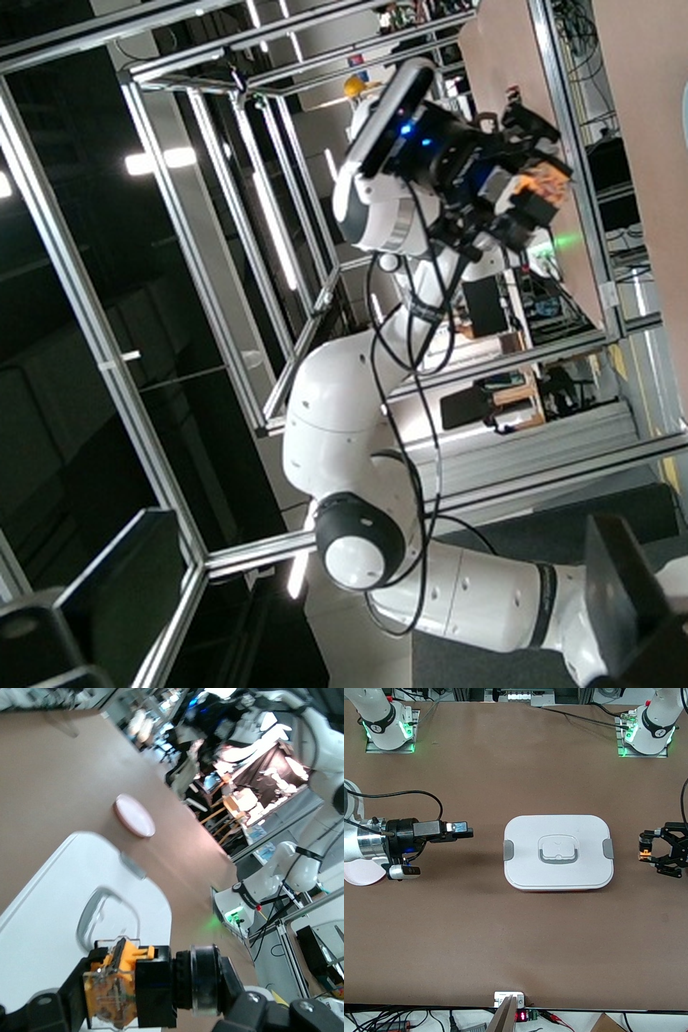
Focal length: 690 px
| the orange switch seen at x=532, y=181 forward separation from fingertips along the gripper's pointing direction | 0.424 meters |
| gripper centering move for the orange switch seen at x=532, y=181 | right: 0.096 meters, then up: 0.092 meters |
